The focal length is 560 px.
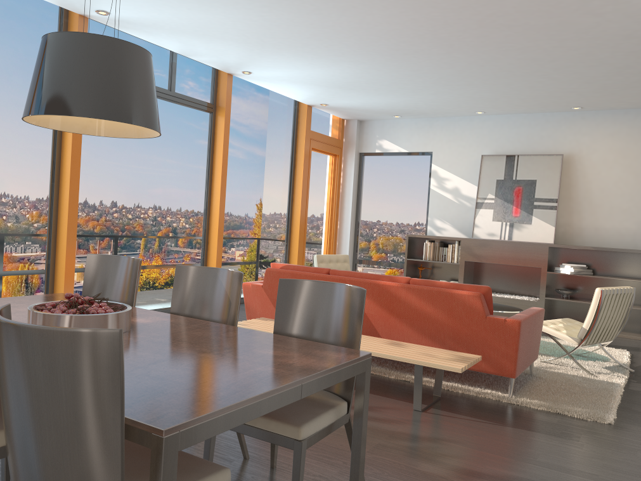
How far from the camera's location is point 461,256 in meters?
8.52

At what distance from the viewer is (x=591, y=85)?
272 inches

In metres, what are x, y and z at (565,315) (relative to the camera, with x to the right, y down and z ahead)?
(3.60, 1.10, 8.24)

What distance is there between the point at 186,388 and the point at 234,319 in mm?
1178

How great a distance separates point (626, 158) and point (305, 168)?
4.74 metres

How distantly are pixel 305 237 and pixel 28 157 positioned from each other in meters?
4.76

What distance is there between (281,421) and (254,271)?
6.40 meters

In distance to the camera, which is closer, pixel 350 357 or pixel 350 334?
pixel 350 357

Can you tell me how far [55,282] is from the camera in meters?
5.67

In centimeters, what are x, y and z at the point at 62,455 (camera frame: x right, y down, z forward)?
(-62, 52, 135)

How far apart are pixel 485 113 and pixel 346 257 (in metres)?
3.31

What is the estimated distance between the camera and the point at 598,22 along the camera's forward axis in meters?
4.88

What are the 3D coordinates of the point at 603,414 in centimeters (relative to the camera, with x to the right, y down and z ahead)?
(199, 122, 395)

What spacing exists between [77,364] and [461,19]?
4716mm

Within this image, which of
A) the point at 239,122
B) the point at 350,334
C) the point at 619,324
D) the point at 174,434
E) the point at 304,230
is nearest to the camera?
the point at 174,434

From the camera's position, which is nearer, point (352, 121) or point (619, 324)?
point (619, 324)

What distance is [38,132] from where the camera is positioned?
5.46 m

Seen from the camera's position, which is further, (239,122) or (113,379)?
(239,122)

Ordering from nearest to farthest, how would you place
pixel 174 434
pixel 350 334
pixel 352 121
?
pixel 174 434, pixel 350 334, pixel 352 121

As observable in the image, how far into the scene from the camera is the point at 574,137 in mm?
8341

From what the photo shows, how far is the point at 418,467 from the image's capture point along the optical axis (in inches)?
117

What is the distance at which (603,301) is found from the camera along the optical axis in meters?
5.08

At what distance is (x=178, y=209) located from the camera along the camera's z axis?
7.10 meters
